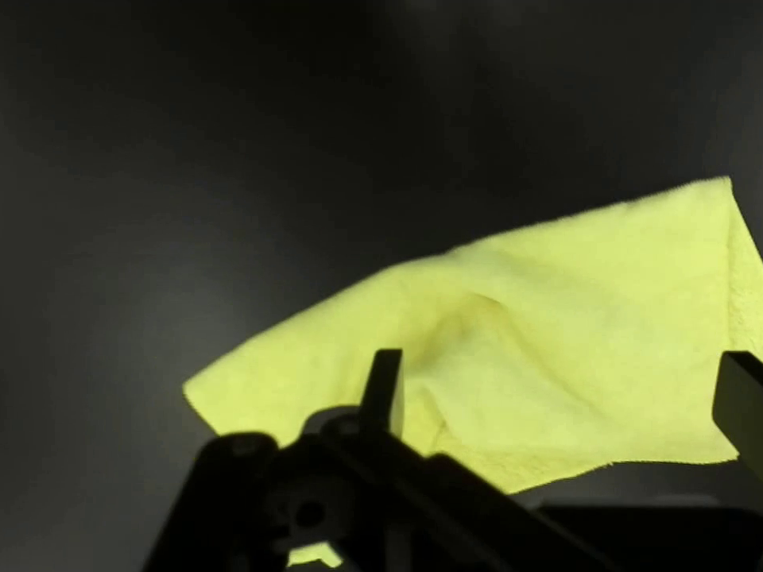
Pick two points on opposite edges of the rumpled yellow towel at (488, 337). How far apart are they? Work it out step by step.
Real span ≈ 16.0 cm
Edges: (464, 245), (528, 489)
Span in pixels = √((528 - 464)² + (489 - 245)²) = 252 px
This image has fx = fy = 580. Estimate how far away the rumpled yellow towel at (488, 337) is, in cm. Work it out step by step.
Depth = focal length · real span / span in pixels = 580 · 16.0 / 252 = 36.8 cm
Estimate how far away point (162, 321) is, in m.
0.402
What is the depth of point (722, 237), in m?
0.332
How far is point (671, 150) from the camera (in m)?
0.336
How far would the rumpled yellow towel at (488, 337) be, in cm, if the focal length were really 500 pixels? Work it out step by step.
Depth = focal length · real span / span in pixels = 500 · 16.0 / 252 = 31.7 cm
